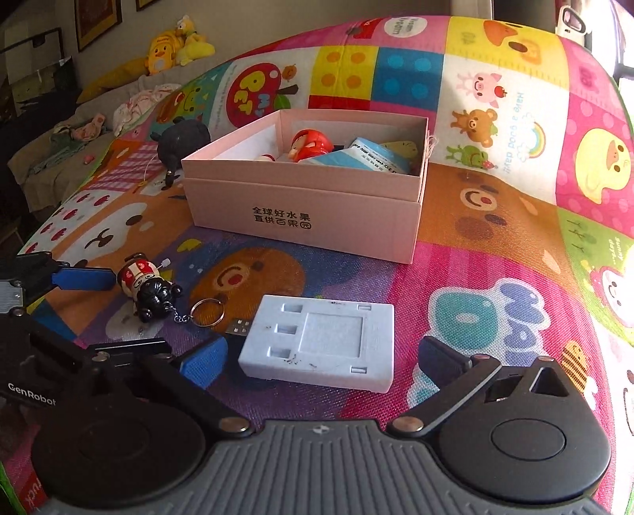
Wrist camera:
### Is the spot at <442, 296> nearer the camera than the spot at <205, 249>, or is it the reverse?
Of the spot at <442, 296> and the spot at <205, 249>, the lower depth value goes to the spot at <442, 296>.

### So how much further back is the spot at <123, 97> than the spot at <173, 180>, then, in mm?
The spot at <123, 97> sits deeper in the scene than the spot at <173, 180>, by 873 millimeters.

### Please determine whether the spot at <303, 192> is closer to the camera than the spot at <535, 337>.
no

